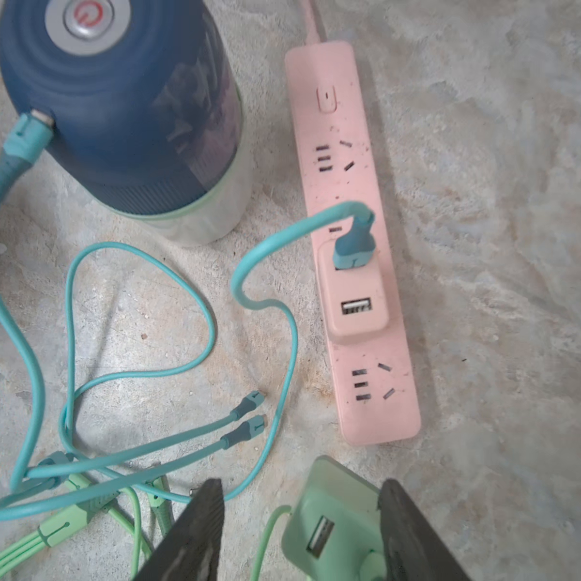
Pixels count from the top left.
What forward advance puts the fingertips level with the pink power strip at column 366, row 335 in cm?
6.0 centimetres

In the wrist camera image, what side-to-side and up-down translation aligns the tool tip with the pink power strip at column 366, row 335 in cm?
right: 2.9 centimetres, then up: 1.4 centimetres

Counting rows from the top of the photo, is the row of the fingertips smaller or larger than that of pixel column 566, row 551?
smaller

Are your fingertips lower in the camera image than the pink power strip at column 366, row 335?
yes

